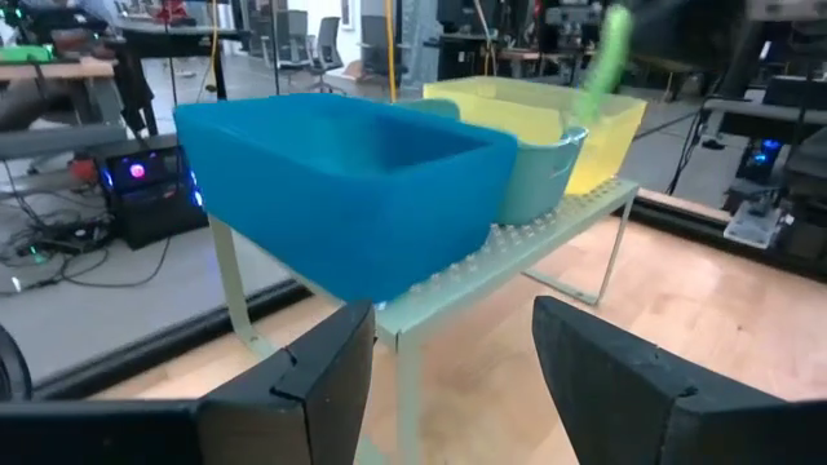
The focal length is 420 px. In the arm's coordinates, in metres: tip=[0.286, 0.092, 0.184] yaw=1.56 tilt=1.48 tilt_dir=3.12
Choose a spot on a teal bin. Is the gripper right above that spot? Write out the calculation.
Teal bin: at (544, 165)
Where the gripper would land: below the image
Offset right in the image ~ 0.071 m
Offset up in the image ~ 0.171 m
Image right, in the arm's axes = (cos(yaw), sin(yaw)) = (cos(1.56), sin(1.56)) = (0.011, 1.000)
Image up, in the arm's axes = (-sin(yaw), cos(yaw)) = (-1.000, 0.011)
Move = offset right * image right + offset up * image up = 0.071 * (0.011, 1.000) + 0.171 * (-1.000, 0.011) = (-0.170, 0.073) m
Goal = tip + move = (0.286, 0.092) + (-0.170, 0.073) = (0.116, 0.165) m
Distance to move = sqrt((-0.170)**2 + 0.073**2) = 0.185 m
Lined up (within 0.02 m)? 0.185 >= 0.02, so no
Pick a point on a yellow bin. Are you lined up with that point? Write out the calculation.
Yellow bin: at (512, 105)
Where the gripper would land: below the image
Offset right in the image ~ 0.066 m
Offset up in the image ~ 0.273 m
Image right, in the arm's axes = (cos(yaw), sin(yaw)) = (cos(1.56), sin(1.56)) = (0.011, 1.000)
Image up, in the arm's axes = (-sin(yaw), cos(yaw)) = (-1.000, 0.011)
Move = offset right * image right + offset up * image up = 0.066 * (0.011, 1.000) + 0.273 * (-1.000, 0.011) = (-0.272, 0.069) m
Goal = tip + move = (0.286, 0.092) + (-0.272, 0.069) = (0.014, 0.161) m
Distance to move = sqrt((-0.272)**2 + 0.069**2) = 0.281 m
Lined up (within 0.02 m)? 0.281 >= 0.02, so no
